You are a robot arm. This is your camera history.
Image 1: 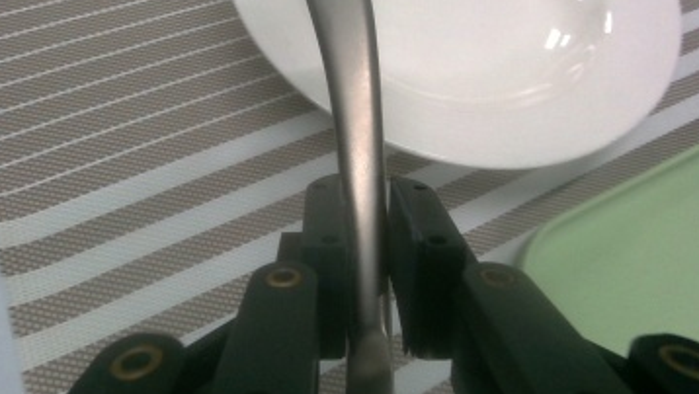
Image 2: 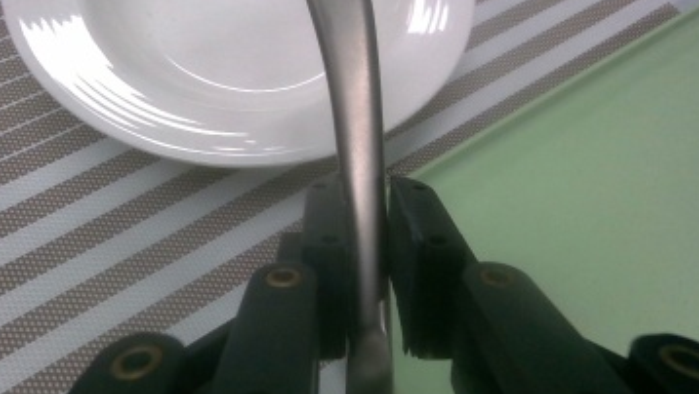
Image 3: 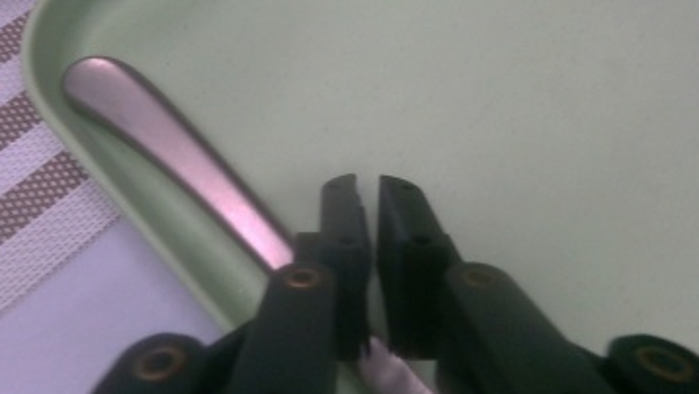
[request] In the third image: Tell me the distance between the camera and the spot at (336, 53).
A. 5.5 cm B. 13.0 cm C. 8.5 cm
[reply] B
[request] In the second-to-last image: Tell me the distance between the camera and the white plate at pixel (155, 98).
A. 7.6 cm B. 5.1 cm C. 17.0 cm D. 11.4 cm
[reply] C
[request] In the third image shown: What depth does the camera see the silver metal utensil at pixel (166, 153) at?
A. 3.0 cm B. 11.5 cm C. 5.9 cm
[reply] B
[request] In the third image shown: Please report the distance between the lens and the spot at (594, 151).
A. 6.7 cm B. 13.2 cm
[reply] B
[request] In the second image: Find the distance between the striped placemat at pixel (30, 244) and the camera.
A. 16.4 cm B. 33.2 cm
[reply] A
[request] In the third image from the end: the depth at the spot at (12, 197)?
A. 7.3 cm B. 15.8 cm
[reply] B
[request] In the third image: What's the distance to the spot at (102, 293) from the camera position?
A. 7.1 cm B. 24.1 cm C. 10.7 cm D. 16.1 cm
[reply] C
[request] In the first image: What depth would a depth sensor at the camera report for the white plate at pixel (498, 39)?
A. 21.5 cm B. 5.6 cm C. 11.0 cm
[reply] A
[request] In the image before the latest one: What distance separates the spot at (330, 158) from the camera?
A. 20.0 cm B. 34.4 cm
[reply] A
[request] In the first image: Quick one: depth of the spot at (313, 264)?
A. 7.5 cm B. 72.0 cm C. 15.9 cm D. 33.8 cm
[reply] A
